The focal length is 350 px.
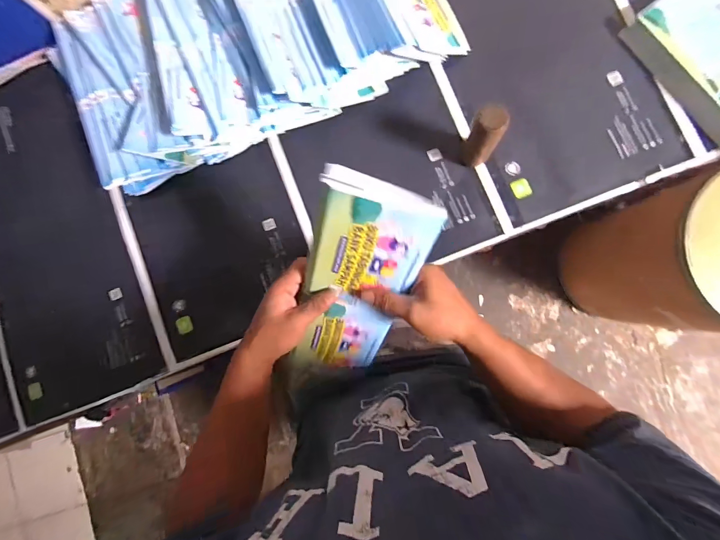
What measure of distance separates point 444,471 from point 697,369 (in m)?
1.390

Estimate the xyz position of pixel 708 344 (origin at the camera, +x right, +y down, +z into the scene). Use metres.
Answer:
(1.234, 0.262, 1.225)

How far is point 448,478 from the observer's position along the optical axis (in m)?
0.265

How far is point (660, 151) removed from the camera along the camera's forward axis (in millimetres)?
494

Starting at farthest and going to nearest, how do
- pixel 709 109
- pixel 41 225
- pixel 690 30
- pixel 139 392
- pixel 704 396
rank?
pixel 139 392, pixel 704 396, pixel 41 225, pixel 690 30, pixel 709 109

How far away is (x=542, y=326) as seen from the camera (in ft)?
4.027

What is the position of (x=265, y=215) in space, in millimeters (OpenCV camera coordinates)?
(-153, -87, 557)

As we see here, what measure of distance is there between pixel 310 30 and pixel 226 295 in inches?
16.86

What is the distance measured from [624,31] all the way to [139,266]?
83.7cm

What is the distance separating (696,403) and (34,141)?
1922mm

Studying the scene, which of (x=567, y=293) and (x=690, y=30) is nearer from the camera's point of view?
(x=690, y=30)

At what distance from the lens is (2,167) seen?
2.083 feet

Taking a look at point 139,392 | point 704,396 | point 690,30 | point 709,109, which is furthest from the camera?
point 139,392

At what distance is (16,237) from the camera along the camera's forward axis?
624mm

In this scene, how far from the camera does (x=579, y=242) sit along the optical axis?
46.67 inches

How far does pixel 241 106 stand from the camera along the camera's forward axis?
0.524m

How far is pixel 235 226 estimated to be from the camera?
0.563 m

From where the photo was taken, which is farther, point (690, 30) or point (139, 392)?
point (139, 392)

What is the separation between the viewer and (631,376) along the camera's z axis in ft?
3.848

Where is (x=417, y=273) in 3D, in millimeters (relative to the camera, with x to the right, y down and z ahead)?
(60, 4, 364)

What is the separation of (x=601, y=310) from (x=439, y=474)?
39.85 inches

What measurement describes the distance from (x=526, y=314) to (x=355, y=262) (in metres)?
1.071

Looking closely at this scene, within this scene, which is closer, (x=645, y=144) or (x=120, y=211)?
(x=645, y=144)
